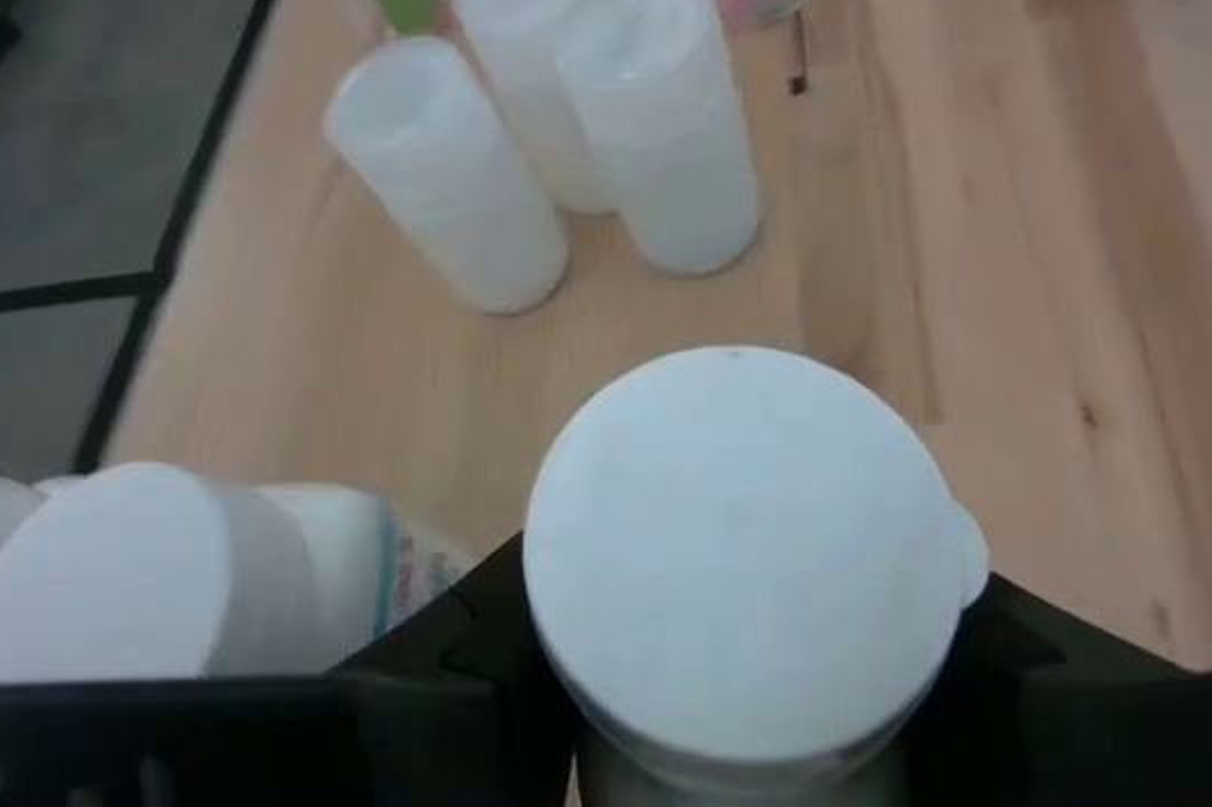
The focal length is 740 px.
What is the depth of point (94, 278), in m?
1.889
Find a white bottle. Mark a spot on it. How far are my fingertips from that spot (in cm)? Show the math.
Where the fingertips would meet: pixel (705, 535), depth ~ 11.0 cm
White bottle: pixel (742, 567), depth ~ 6.6 cm
Forward = object depth - fingertip depth = 6.6 - 11.0 = -4.4 cm
Right of the fingertips ~ -0.1 cm
Down from the fingertips ~ -0.5 cm
Straight-line distance = sqrt(forward**2 + right**2 + down**2) = sqrt((-4.4)**2 + (-0.1)**2 + (-0.5)**2) = 4.4 cm
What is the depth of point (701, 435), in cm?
7.3
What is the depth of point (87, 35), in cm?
248.5
